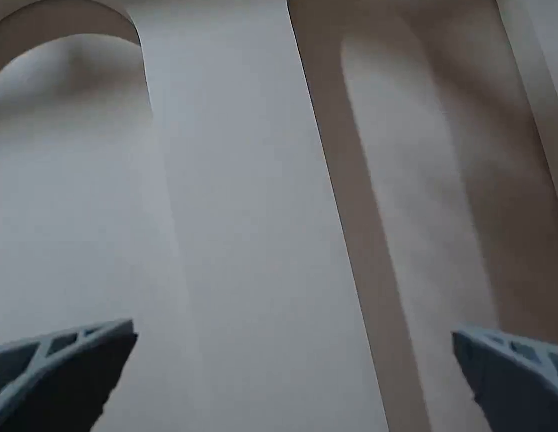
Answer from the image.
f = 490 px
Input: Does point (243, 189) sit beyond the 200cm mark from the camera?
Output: no
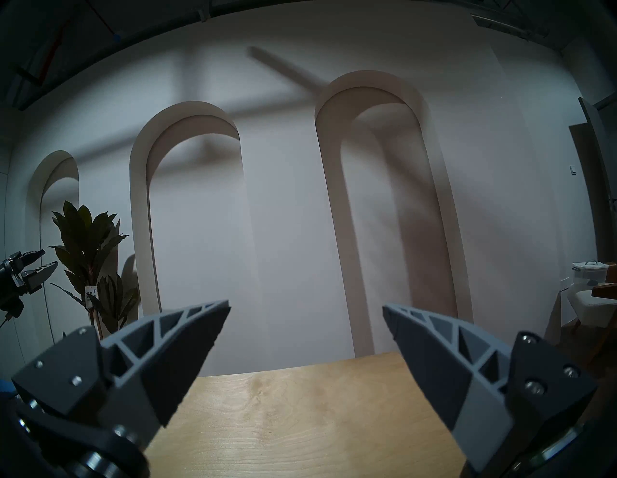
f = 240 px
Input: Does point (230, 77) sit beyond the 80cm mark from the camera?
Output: yes
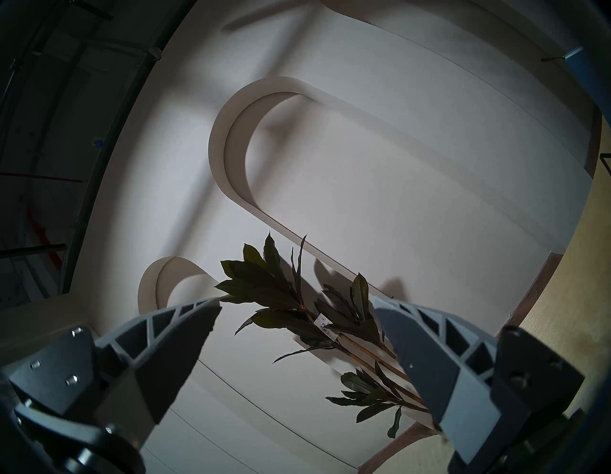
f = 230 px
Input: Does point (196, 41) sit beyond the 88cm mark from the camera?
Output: yes
